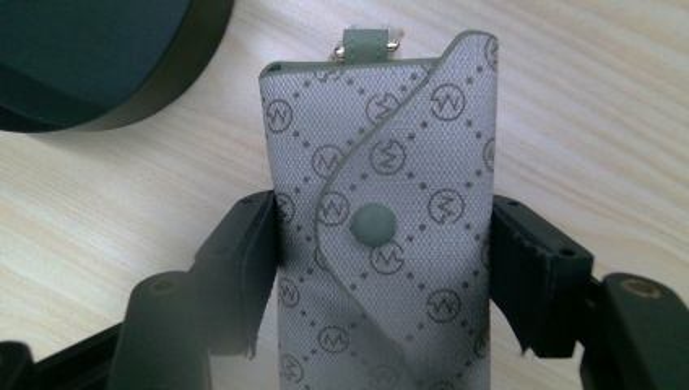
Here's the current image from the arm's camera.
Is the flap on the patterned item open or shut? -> The flap is shut.
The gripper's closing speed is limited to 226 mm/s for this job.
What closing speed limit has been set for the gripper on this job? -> The closing speed limit is 226 mm/s.
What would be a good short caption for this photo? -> Patterned pouch held between gripper jaws
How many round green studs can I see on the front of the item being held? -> There is one round green stud on the front.
Depth to the point at column 543, row 338, please. Use a full sentence. -> Relative to the camera, the point at column 543, row 338 sits at a depth of 7.0 centimeters.
what is distance of the grey patterned key pouch seen at column 382, row 147 to the camera
Use a full sentence. -> Seen from the camera, the grey patterned key pouch seen at column 382, row 147 lies at a depth of 8.0 centimeters.
